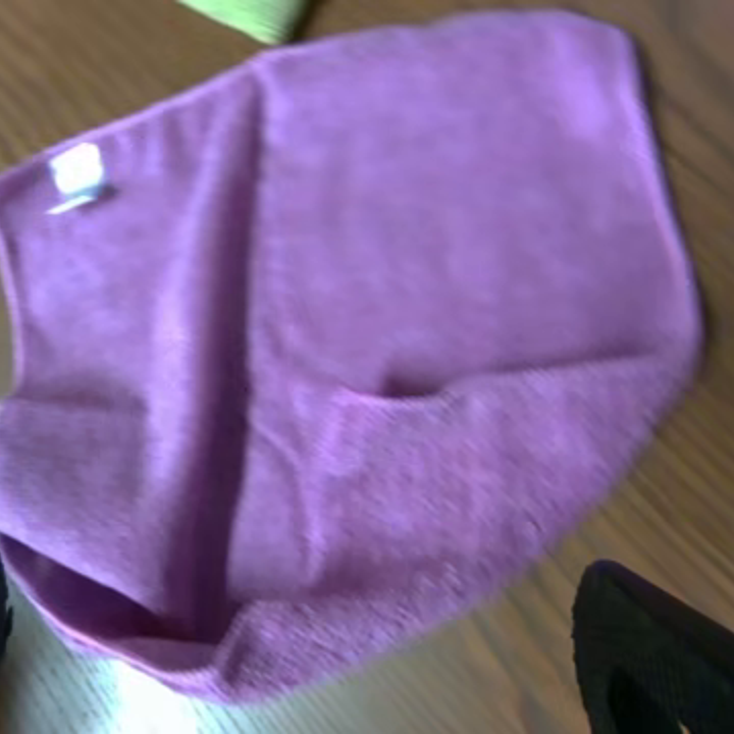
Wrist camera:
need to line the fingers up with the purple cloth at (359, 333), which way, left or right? right
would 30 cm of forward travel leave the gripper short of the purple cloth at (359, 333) no
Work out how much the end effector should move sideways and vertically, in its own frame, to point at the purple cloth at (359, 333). 2.8 cm to the right, then 2.9 cm down
